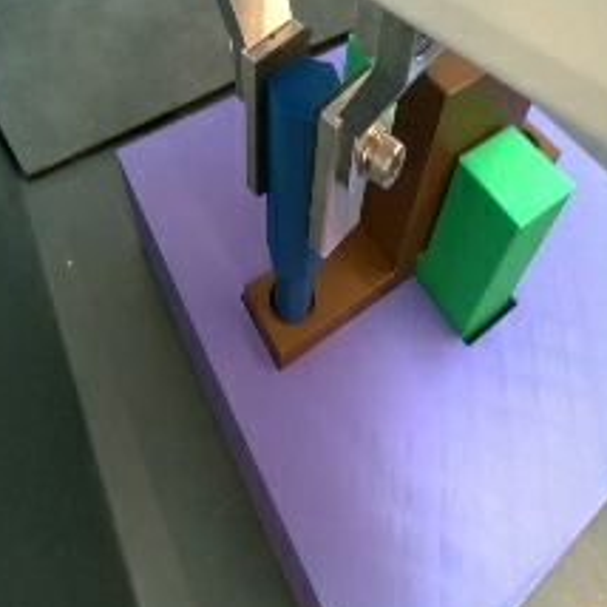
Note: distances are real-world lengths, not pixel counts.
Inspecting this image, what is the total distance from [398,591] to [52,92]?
0.990 ft

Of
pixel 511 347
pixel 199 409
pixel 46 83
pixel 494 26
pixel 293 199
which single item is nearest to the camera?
pixel 494 26

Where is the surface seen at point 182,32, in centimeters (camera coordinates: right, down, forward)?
(-9.0, -15.2, 32.0)

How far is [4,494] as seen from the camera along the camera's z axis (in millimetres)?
145

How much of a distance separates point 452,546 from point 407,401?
43mm

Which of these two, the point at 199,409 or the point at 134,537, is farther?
the point at 199,409

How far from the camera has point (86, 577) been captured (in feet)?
0.548

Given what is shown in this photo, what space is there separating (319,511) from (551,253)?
0.151 m

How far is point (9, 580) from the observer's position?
0.131m

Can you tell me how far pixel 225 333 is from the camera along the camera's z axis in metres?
0.190

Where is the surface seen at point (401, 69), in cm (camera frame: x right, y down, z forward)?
(2.2, -4.0, 10.1)

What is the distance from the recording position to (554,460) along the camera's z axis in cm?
17.7

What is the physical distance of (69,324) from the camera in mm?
246

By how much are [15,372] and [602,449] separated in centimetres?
24.2

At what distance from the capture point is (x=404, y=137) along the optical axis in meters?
0.165

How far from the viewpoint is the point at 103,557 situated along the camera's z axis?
18.3cm

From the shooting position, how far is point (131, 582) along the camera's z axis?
193mm

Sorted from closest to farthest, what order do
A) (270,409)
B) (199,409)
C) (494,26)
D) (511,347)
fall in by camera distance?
(494,26) < (270,409) < (511,347) < (199,409)

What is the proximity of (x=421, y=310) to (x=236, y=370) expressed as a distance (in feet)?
0.278

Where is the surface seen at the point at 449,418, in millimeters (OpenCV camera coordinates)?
(58, 34, 181)

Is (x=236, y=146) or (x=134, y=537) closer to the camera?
(x=134, y=537)

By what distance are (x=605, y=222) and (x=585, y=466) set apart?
10.9 cm
